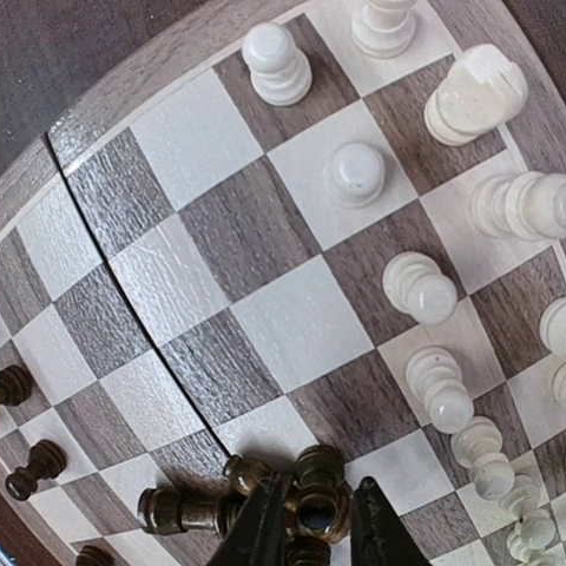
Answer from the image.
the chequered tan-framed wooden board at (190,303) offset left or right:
Left 36 mm
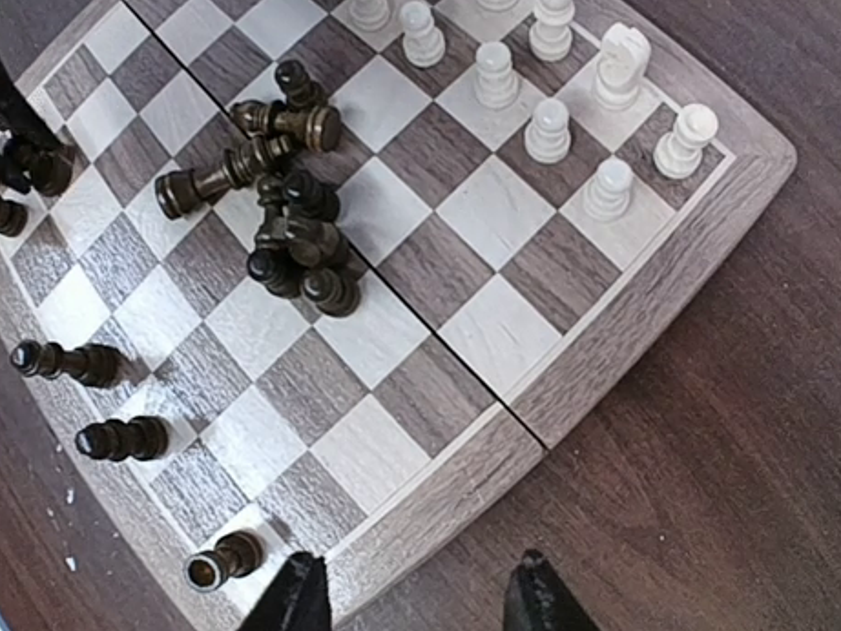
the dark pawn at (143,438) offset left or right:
Left 94 mm
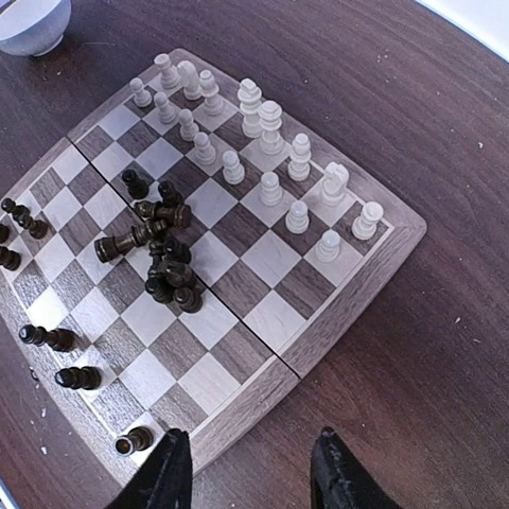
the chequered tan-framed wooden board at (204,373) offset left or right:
Left 28 mm
